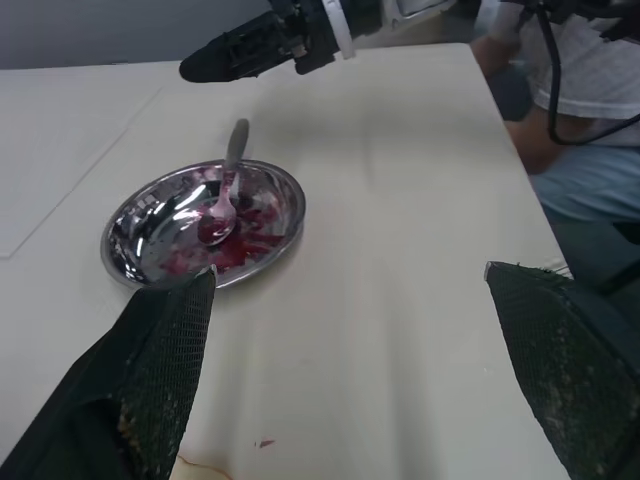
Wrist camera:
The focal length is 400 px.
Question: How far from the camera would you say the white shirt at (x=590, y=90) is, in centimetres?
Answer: Approx. 60.9 cm.

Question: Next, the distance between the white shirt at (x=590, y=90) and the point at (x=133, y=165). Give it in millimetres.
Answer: Approx. 663 mm.

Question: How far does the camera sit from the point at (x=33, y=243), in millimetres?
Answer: Approx. 316 mm.

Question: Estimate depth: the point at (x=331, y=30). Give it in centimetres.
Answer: Approx. 26.3 cm.

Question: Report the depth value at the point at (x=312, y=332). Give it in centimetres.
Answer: Approx. 22.8 cm.

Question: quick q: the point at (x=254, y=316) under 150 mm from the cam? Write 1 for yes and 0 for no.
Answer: 0

